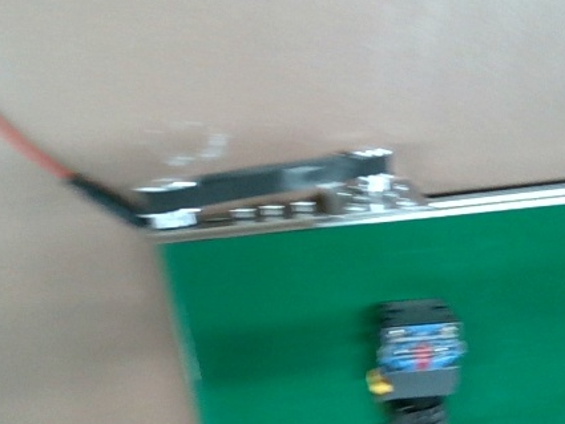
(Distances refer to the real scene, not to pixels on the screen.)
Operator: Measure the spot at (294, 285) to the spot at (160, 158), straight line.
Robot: 11.4cm.
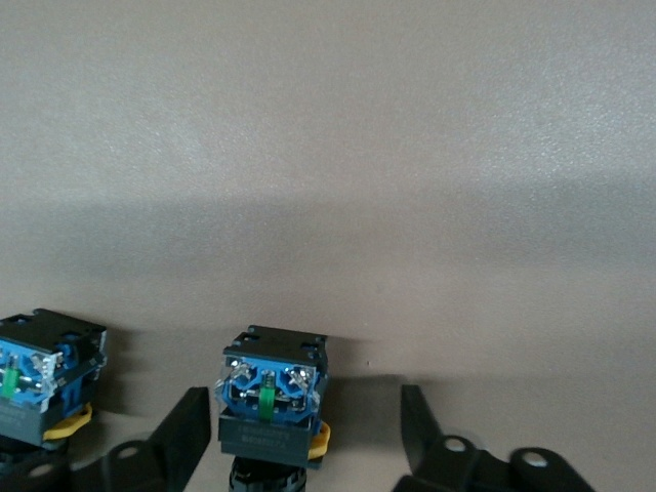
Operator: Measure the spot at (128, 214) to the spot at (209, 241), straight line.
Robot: 3.5cm.
